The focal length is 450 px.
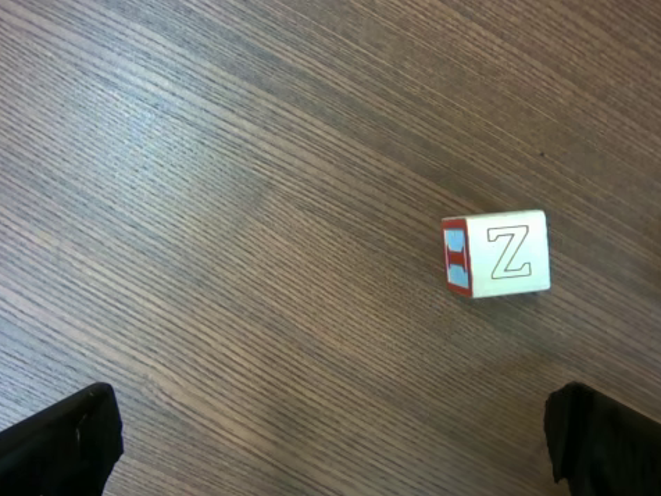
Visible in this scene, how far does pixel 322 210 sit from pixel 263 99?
0.05 m

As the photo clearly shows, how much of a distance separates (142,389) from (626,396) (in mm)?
213

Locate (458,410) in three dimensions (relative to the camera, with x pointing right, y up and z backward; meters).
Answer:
(0.056, -0.071, -0.195)

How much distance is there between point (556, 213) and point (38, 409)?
232 mm

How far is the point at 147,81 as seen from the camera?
7.18 inches

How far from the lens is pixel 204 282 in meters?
0.19

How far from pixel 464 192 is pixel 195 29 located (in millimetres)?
130

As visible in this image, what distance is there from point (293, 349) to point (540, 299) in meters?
0.11

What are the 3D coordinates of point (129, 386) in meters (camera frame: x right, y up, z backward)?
(-0.082, -0.057, -0.185)

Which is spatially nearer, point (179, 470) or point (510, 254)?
point (510, 254)

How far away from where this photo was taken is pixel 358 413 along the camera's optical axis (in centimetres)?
19.2

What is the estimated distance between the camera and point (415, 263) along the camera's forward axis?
0.19 meters

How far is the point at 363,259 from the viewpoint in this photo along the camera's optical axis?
0.623ft

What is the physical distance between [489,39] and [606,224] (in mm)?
96

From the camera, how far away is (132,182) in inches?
7.21

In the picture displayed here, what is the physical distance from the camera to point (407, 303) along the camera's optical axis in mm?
192

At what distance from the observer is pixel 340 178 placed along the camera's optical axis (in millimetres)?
188

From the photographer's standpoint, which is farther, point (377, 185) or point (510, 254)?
point (377, 185)

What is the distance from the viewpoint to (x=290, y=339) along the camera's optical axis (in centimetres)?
18.9

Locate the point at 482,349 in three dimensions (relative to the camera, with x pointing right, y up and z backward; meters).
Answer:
(0.066, -0.044, -0.194)
